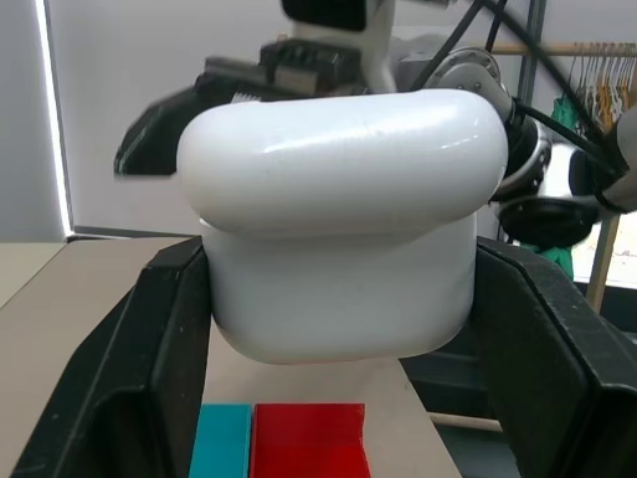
**Question:** Straight-line distance, the point at (566, 279) to the point at (47, 72), in millimetres? Number only.
**Answer:** 1290

**Question:** Could you work out the distance between the point at (553, 359) and the point at (380, 224), in millimetres? Number only.
**Answer:** 31

**Question:** Find the case. Give the pixel, then the depth in millimetres.
**Answer:** (345, 225), 80 mm

**Question:** tape visible?
**Answer:** no

